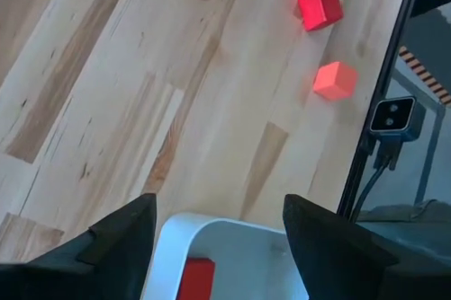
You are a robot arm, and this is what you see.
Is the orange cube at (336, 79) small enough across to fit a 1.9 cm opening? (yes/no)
No.
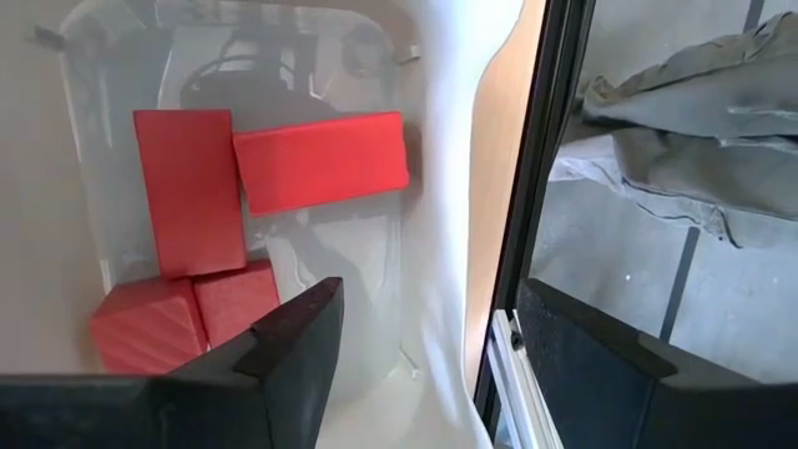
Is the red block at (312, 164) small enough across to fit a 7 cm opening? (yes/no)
Yes.
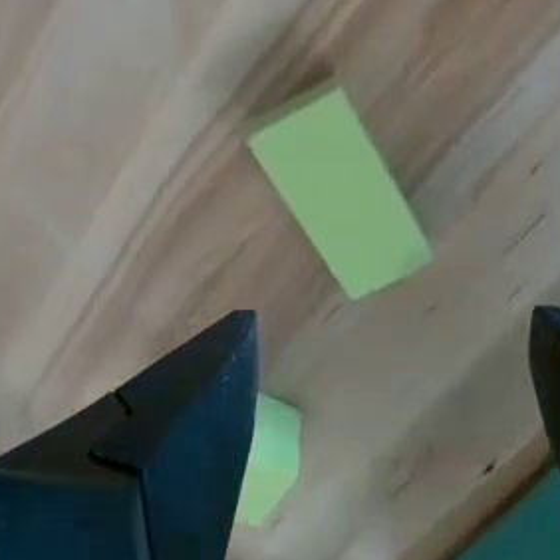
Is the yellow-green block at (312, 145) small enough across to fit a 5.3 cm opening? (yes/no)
Yes.
